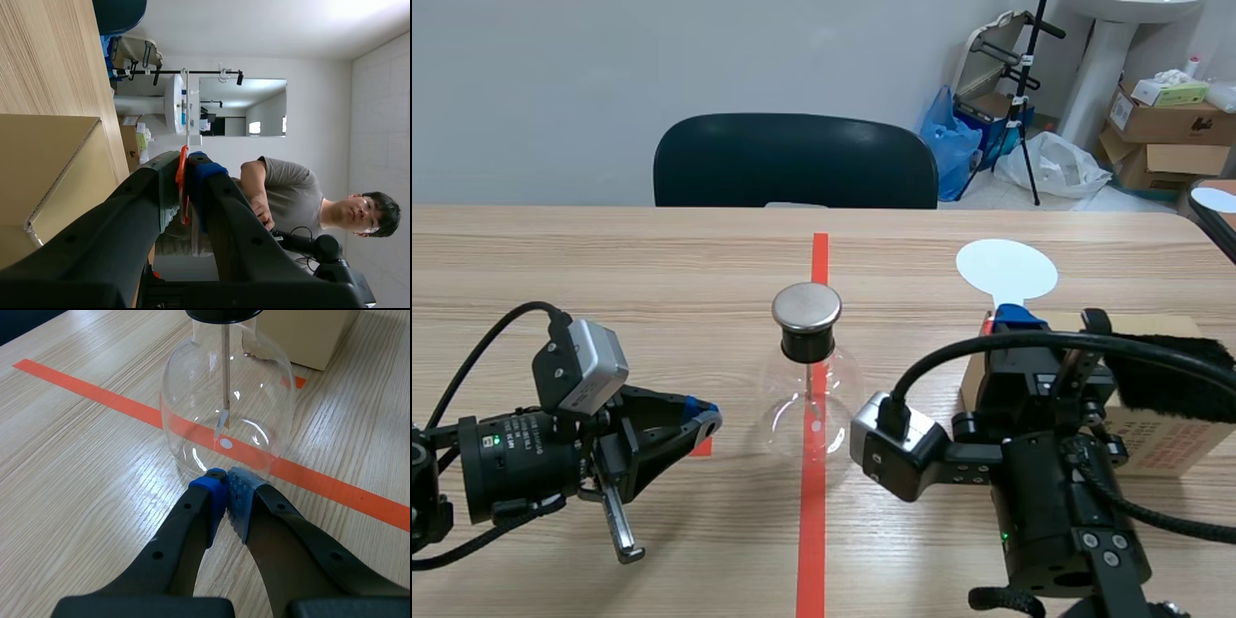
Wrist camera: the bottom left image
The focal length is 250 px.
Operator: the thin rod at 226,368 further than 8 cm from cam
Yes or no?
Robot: Yes
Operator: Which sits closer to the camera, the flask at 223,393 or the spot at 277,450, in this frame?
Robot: flask at 223,393
